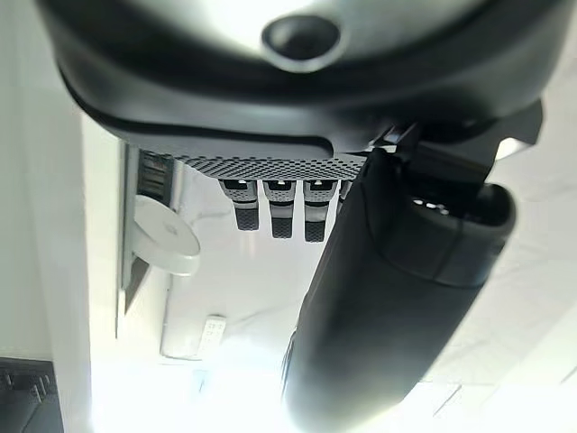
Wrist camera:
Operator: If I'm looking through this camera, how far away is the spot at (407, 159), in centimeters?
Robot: Looks like 5.8 centimeters.
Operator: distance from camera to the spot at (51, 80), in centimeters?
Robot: The depth is 21.2 centimeters.
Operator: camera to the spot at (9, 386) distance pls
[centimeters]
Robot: Maybe 41.7 centimeters.
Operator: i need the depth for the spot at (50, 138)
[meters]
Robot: That's 0.233 meters.
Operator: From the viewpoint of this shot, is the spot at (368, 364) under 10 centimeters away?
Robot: Yes
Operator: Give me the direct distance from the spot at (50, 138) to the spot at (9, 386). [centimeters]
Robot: Approximately 44.6 centimeters.
